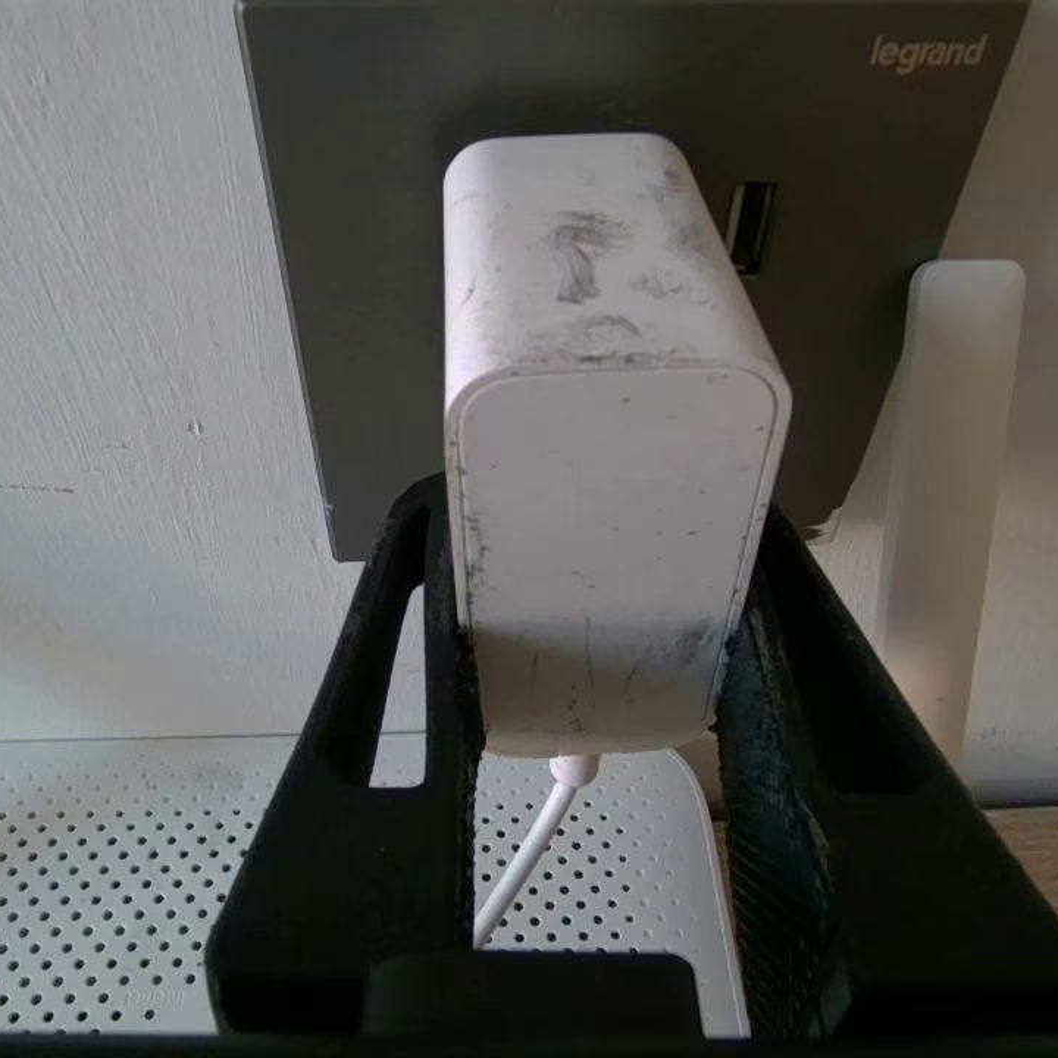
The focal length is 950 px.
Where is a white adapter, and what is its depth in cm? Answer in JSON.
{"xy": [614, 398], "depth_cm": 8.5}
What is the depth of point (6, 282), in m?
0.142
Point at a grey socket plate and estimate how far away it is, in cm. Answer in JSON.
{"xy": [393, 83], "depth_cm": 11.3}
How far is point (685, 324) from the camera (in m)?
0.087
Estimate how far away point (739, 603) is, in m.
0.102
